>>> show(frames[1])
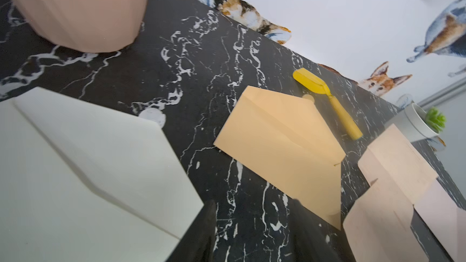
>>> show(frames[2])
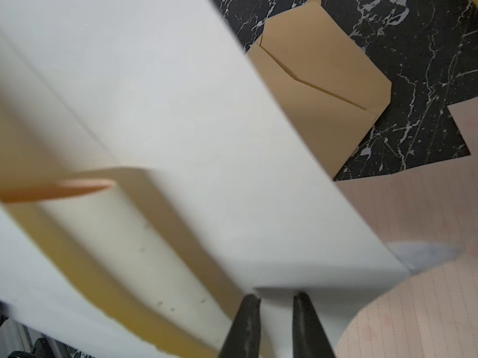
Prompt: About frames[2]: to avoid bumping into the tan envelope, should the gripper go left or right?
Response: Left.

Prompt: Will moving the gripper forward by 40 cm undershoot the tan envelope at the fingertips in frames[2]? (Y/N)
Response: N.

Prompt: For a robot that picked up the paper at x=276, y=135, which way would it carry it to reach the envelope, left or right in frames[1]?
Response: Right.

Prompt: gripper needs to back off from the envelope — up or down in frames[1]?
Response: Up.

